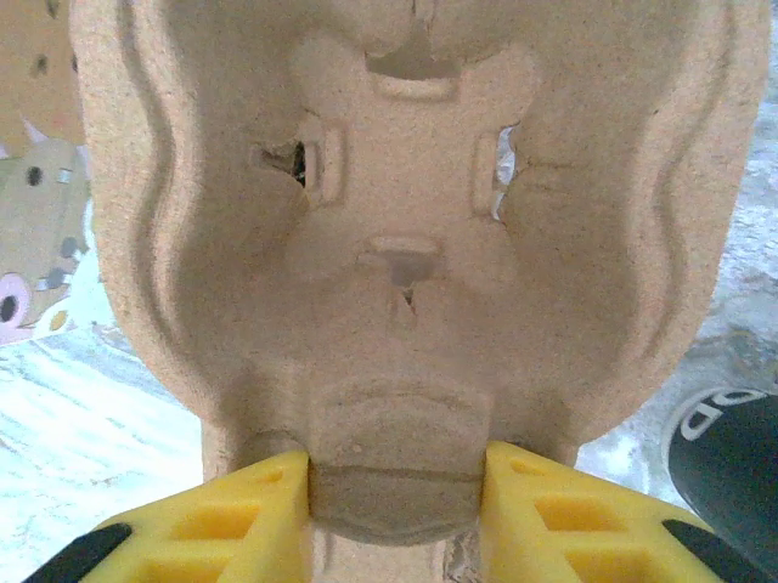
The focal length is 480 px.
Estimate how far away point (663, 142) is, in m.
0.073
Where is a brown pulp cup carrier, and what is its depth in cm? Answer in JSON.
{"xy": [353, 316], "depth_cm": 9.8}
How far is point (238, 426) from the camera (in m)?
0.088
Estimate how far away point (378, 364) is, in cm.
8.6
